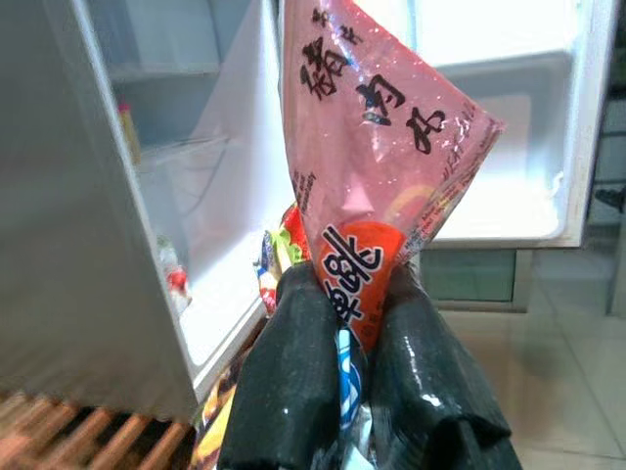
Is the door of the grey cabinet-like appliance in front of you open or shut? The appliance's door is open.
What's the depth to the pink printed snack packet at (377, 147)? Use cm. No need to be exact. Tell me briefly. Along the camera's viewing axis, the pink printed snack packet at (377, 147) is 6 centimeters out.
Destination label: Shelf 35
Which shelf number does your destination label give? Shelf 35
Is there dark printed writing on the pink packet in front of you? Yes, there is.
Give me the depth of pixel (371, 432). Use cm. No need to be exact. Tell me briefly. From the lens, pixel (371, 432) is about 7 centimeters away.
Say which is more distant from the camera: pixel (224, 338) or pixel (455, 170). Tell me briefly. Comparing pixel (224, 338) with pixel (455, 170), the object at greater depth is pixel (224, 338).
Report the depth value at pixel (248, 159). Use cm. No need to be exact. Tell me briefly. Pixel (248, 159) lies at roughly 66 centimeters from the camera.
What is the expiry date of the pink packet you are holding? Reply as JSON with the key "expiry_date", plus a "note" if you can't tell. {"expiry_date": null, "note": "can't tell from the photo"}
